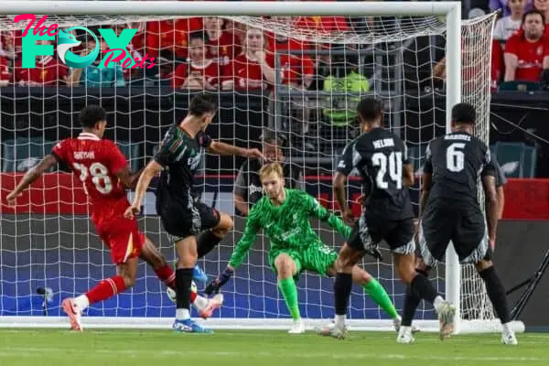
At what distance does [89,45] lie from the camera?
14258mm

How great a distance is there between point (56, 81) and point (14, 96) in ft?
1.56

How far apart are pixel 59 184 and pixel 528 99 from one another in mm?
4523

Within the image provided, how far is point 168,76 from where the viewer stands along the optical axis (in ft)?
47.0

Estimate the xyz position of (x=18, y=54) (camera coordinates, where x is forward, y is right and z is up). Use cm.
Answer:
(1462, -258, 130)

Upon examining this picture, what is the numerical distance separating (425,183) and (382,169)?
0.38m

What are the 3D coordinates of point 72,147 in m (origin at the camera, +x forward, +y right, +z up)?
(10.75, -1.49, 0.26)

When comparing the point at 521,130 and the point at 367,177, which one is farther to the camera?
the point at 521,130

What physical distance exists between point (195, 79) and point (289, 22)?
3.83ft

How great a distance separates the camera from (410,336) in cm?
1009

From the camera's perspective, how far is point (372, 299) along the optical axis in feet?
39.7

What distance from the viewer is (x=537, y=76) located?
15.1 metres

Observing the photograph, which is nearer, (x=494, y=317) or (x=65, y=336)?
(x=65, y=336)

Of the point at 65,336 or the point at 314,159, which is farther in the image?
the point at 314,159

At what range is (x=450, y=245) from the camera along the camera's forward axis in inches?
460

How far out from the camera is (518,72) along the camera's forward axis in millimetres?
15172

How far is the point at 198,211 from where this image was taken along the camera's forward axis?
10688mm

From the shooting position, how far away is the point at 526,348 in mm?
9703

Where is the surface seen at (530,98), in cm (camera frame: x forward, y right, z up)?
(1391, 245, 81)

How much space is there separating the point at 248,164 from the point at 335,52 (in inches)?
55.0

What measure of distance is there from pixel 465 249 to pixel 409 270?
44cm
